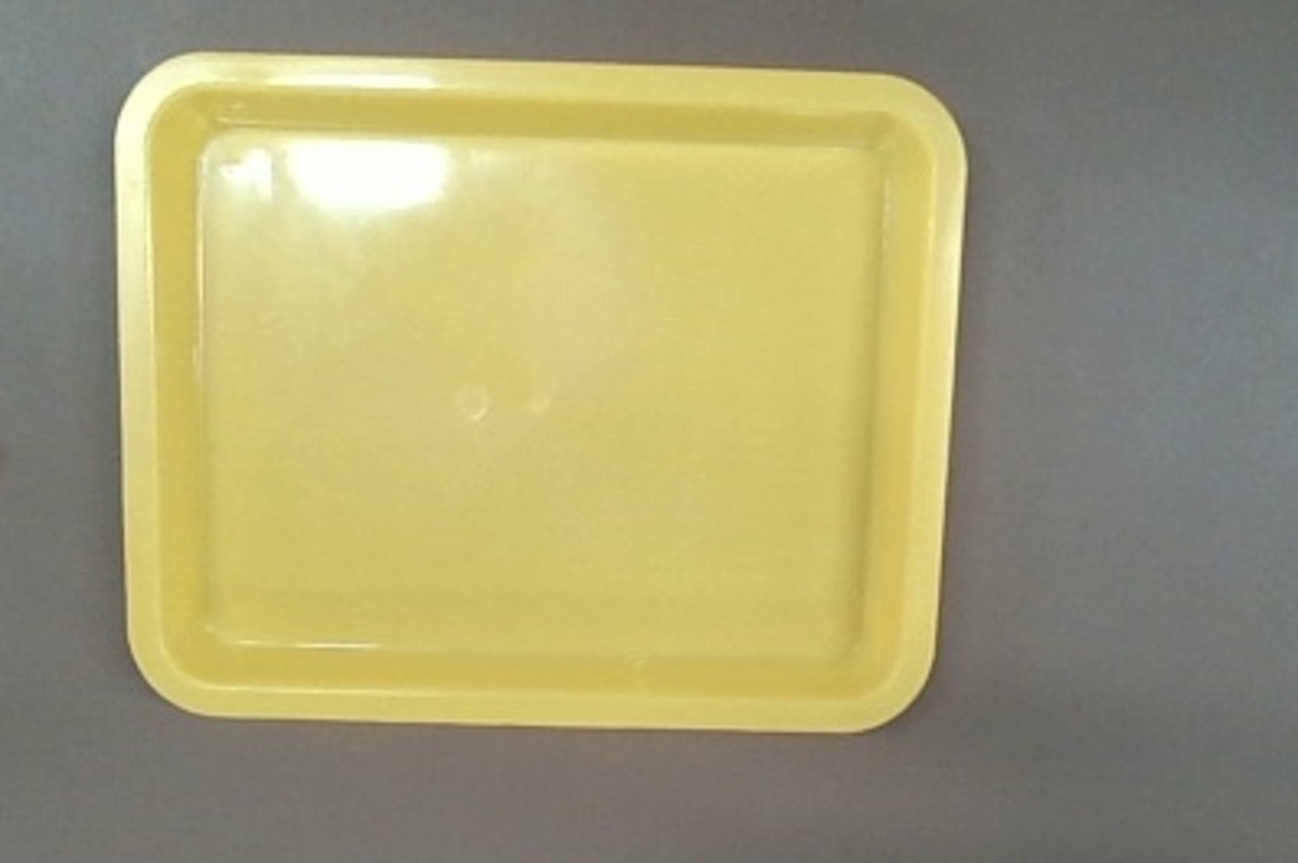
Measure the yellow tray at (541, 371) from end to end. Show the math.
Physical size ≈ 33.3 cm
Opposite edges: (122, 382), (949, 404)
Size in pixels = √((949 - 122)² + (404 - 382)²) = 827 px
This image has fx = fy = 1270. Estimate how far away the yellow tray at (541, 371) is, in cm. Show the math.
Depth = focal length × physical size / size in pixels = 1270 × 33.3 / 827 = 51.1 cm
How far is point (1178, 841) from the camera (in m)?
0.56
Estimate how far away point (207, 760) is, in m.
0.56
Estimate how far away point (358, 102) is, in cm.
50.2
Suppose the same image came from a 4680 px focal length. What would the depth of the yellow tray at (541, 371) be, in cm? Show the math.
Depth = focal length × physical size / size in pixels = 4680 × 33.3 / 827 = 188.4 cm
